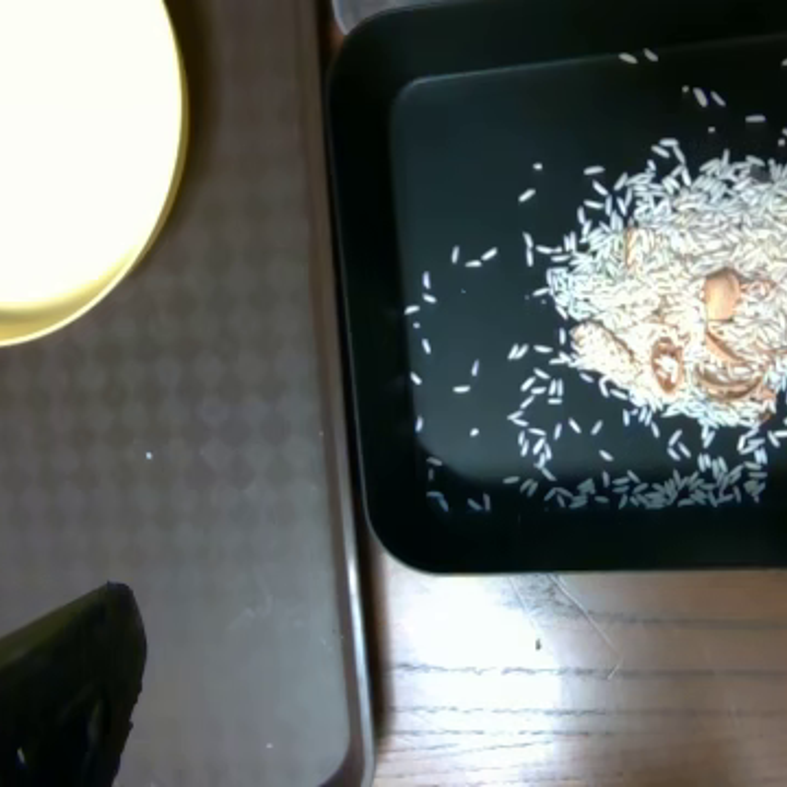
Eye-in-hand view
The black tray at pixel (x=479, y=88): how far above or below the gripper axis, as the wrist camera sees it (m)? Leave out the unit. Count up as positive.

+0.064

how far do I still have to push forward to be even with the black tray
Use m. Leave out the unit.

0.210

